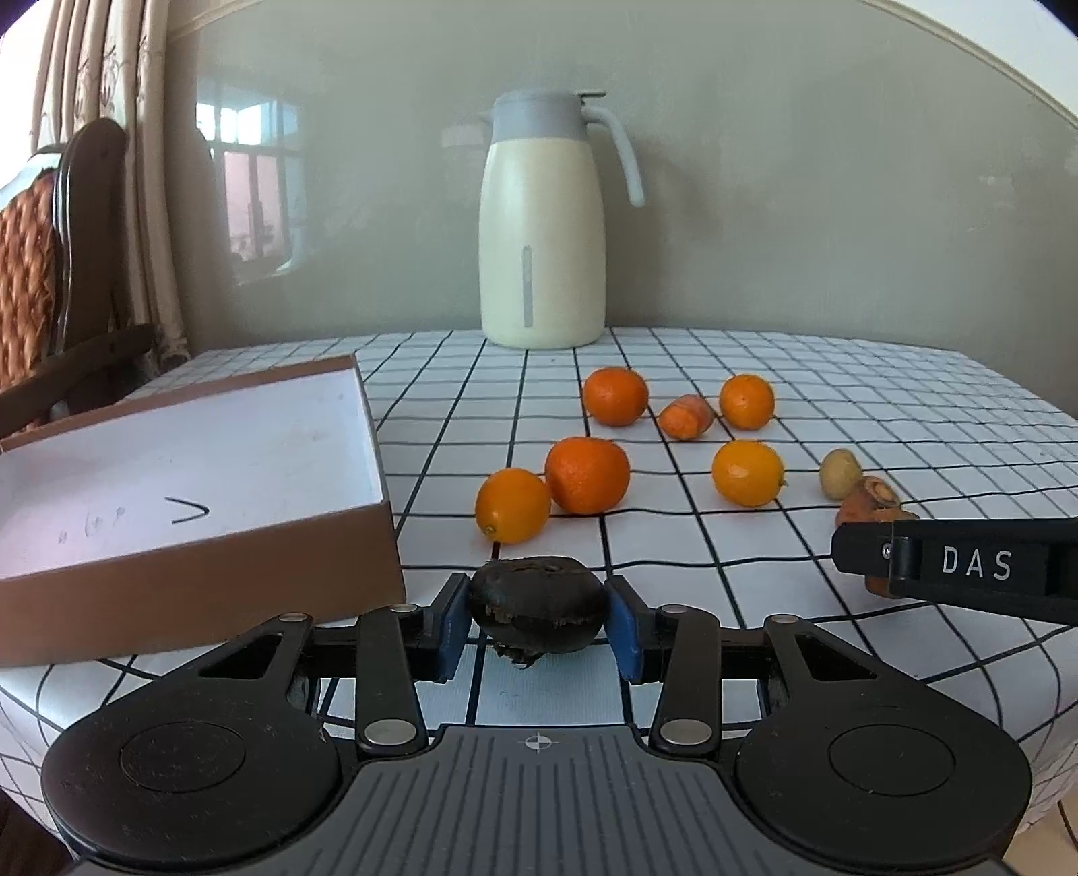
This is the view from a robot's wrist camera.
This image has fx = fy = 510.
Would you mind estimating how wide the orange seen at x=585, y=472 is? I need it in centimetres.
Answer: 3.9
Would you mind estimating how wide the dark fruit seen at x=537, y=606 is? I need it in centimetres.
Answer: 3.5
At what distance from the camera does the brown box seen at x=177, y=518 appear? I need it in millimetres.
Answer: 227
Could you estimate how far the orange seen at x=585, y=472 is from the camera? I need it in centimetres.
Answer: 22.3
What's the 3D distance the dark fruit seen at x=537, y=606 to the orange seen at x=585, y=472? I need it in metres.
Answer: 0.104
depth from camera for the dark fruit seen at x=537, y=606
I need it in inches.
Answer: 5.0
